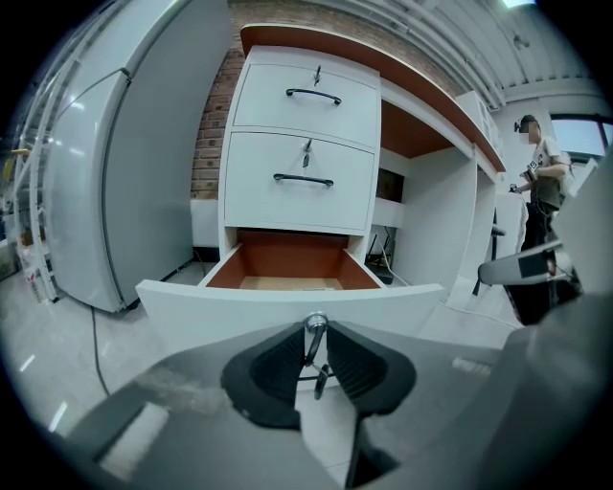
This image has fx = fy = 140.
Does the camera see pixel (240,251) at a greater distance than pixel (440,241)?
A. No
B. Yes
A
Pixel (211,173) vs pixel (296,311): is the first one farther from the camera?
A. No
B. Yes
B
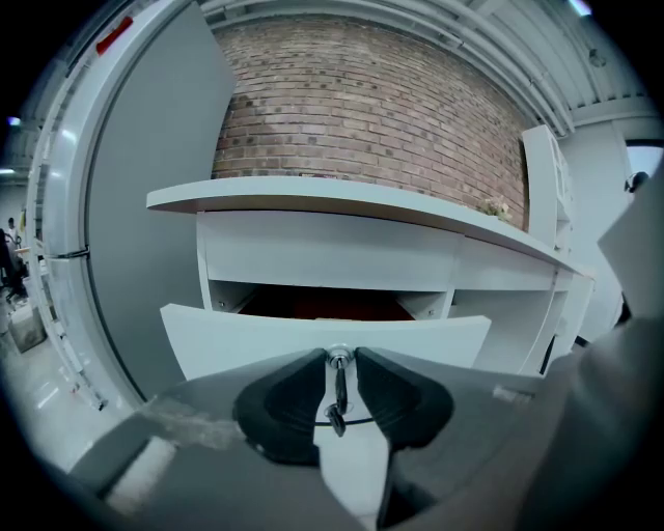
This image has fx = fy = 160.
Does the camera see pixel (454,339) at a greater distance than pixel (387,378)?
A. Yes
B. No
A
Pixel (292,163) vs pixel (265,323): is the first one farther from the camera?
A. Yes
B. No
A
